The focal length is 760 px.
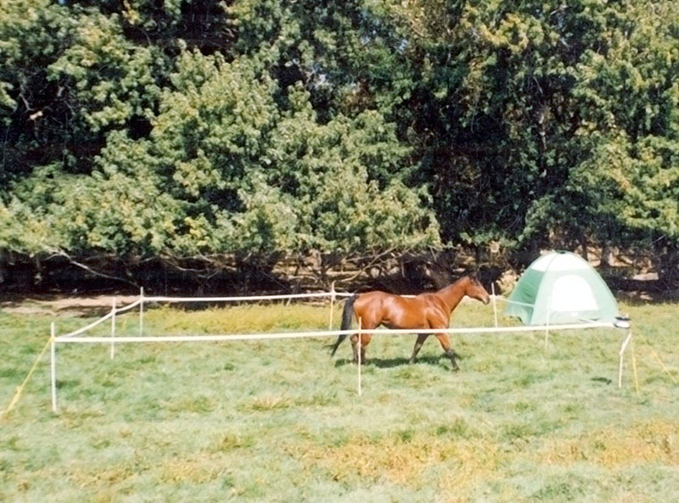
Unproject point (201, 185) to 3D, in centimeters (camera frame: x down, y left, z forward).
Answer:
(-147, 305, 1692)

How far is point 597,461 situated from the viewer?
23.4 ft

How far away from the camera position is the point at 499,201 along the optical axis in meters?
22.0

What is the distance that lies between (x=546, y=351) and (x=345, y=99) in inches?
416

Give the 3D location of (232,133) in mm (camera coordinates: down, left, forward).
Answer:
(-2599, 2365, 16844)

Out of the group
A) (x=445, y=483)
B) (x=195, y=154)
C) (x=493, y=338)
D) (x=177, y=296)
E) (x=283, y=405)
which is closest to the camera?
(x=445, y=483)

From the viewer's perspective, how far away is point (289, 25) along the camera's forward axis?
18.8m

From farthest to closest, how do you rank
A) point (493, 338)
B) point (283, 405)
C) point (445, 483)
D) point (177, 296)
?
point (177, 296), point (493, 338), point (283, 405), point (445, 483)

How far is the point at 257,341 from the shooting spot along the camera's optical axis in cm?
1373

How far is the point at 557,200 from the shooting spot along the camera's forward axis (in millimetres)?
20672

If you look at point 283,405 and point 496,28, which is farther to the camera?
point 496,28

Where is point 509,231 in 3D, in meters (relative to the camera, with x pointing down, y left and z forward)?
(-0.55, -4.82, 21.66)

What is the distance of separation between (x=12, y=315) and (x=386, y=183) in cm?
960

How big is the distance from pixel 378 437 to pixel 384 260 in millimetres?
12588

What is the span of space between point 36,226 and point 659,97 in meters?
14.7

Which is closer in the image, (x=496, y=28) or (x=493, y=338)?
(x=493, y=338)

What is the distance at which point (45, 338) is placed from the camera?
46.0ft

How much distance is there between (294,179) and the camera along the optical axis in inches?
722

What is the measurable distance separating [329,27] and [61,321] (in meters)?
9.95

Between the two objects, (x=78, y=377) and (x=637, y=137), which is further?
(x=637, y=137)

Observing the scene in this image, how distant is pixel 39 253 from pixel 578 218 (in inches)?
538

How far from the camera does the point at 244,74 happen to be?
58.3 feet

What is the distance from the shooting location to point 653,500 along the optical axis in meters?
6.27
